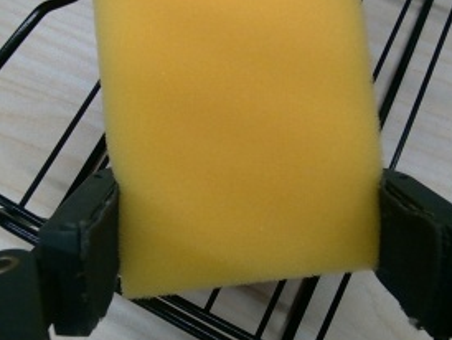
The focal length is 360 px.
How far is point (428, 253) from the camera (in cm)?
7.0
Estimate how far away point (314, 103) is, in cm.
9.0
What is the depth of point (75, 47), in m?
0.173
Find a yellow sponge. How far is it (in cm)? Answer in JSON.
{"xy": [241, 116], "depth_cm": 9.0}
